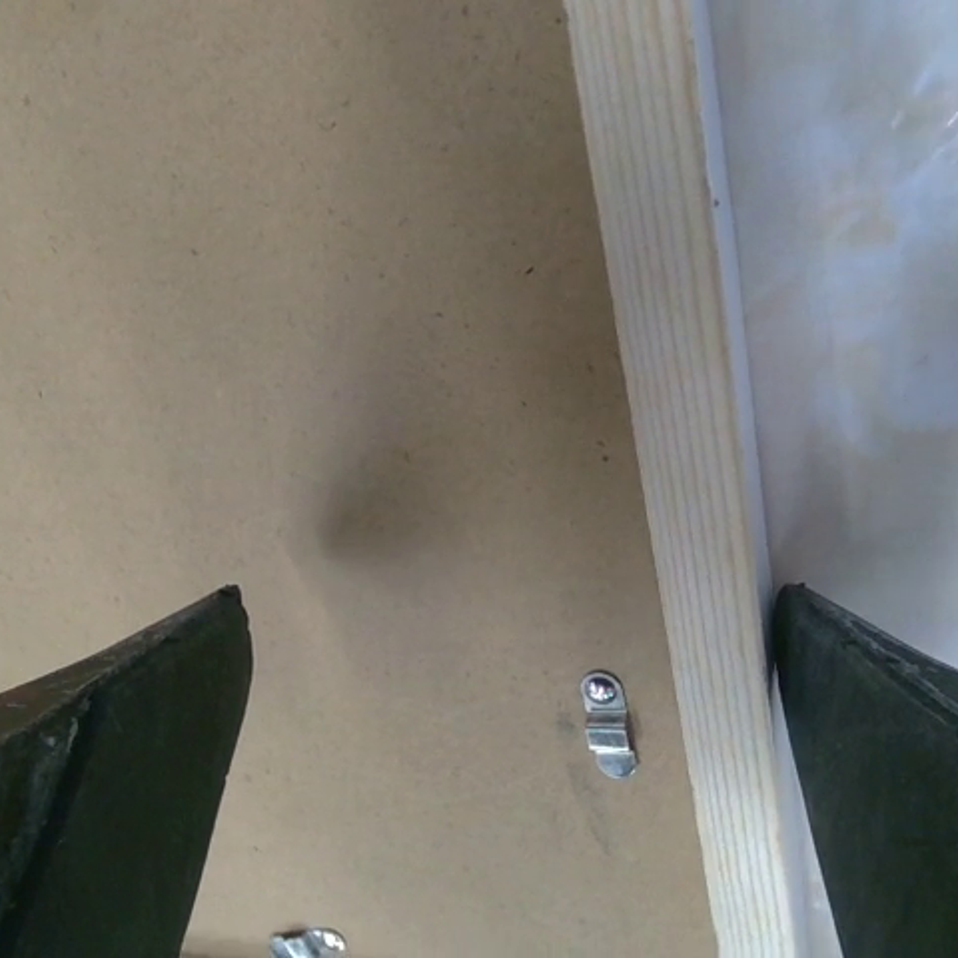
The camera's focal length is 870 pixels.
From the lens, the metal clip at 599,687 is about 16.2 cm away.
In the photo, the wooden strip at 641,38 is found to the right of the gripper.
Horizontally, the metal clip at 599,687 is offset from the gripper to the right.
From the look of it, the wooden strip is 11.4 cm from the camera.
